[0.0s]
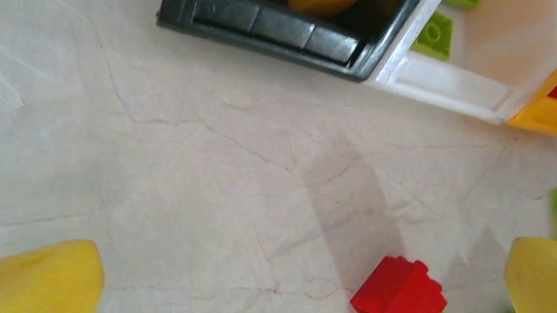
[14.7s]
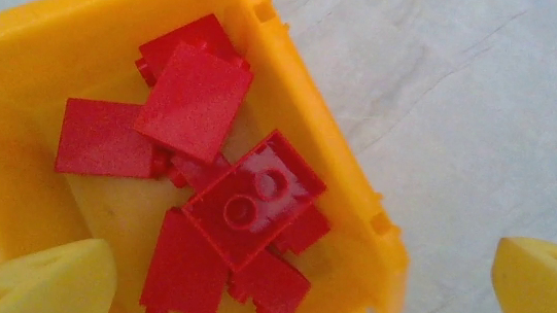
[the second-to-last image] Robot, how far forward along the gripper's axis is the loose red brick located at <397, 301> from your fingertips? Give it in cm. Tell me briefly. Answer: Roughly 8.4 centimetres ahead of the tips.
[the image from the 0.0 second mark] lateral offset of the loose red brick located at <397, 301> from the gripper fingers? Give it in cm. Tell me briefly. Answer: 5.3 centimetres right, approximately.
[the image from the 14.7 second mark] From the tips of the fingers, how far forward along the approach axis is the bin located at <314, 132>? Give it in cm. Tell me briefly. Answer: About 6.0 centimetres along the axis.
